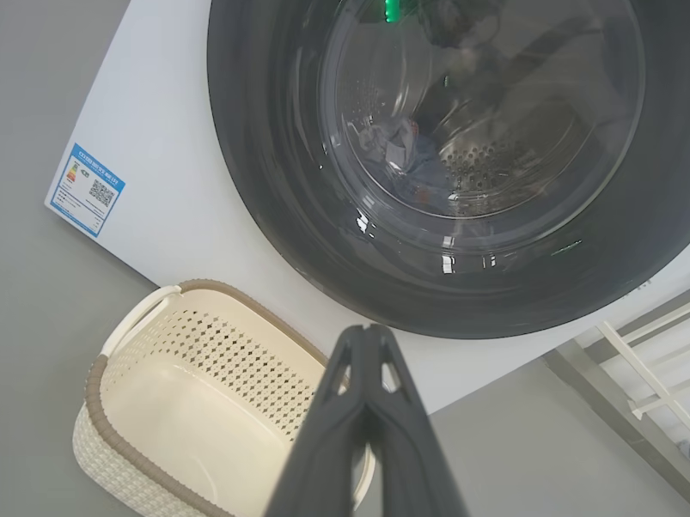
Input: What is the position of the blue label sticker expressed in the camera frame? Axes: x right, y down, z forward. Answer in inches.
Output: [-13.6, -5.1, 19.2]
